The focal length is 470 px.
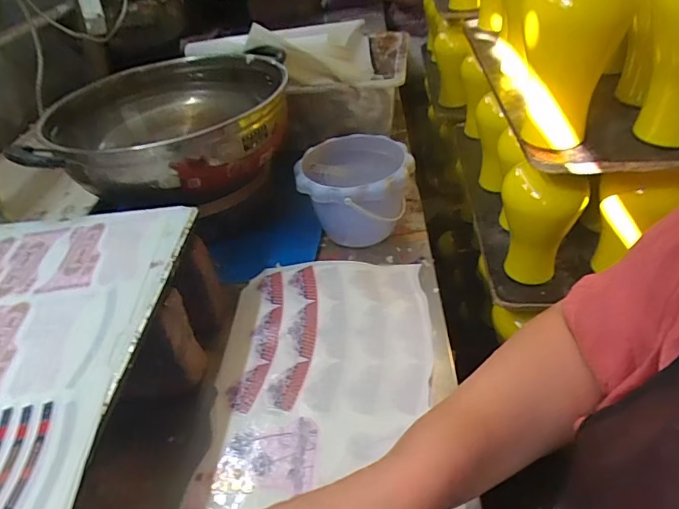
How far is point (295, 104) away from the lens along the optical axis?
0.867 meters

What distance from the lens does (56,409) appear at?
0.363 meters

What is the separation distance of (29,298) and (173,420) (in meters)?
0.183

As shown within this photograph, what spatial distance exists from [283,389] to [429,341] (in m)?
0.171

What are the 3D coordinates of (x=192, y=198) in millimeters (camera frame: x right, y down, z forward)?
(-191, -72, 624)

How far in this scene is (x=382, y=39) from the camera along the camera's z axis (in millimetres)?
1225

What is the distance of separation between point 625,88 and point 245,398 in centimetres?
61.7

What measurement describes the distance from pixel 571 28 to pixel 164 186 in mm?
480

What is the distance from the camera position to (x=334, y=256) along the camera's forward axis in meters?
0.656

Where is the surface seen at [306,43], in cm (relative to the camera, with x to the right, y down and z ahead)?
(-7.7, -49.5, 111.5)

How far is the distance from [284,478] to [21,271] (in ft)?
1.125

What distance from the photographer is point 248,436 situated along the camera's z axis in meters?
0.468

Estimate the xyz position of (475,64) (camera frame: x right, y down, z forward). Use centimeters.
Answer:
(30.8, -42.8, 106.2)

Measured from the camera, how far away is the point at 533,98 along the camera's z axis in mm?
652

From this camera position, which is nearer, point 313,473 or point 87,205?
point 313,473

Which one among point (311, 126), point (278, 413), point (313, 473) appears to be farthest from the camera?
point (311, 126)

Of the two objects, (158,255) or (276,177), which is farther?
(276,177)

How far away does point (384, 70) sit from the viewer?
125.7cm

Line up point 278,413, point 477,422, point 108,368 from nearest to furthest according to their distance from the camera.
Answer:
1. point 477,422
2. point 108,368
3. point 278,413

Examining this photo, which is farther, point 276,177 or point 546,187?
point 276,177

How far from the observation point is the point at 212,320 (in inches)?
22.33

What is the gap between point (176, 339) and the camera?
47.1 cm

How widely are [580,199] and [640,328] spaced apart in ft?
1.136
